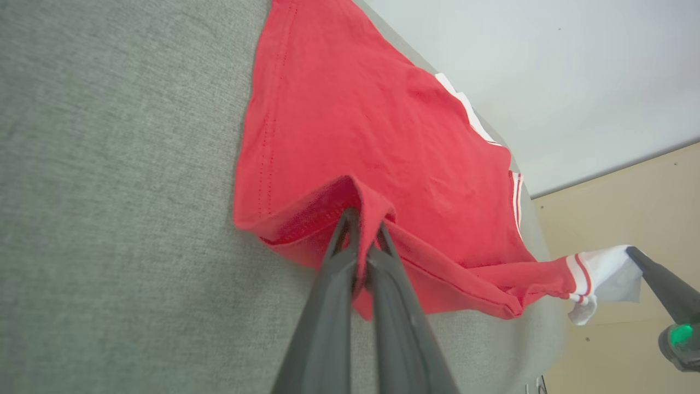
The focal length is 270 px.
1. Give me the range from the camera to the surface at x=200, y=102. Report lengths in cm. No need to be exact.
Approximately 13 centimeters
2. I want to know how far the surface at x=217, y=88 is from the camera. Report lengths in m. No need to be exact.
Approximately 0.14 meters
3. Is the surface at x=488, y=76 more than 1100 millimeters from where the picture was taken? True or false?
False
